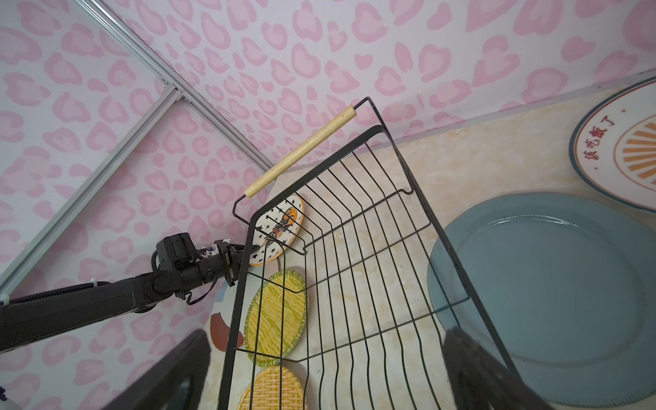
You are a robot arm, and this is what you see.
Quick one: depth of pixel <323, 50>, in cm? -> 49.2
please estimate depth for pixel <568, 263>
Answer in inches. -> 10.8
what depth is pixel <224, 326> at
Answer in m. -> 0.597
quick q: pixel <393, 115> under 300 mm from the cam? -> No
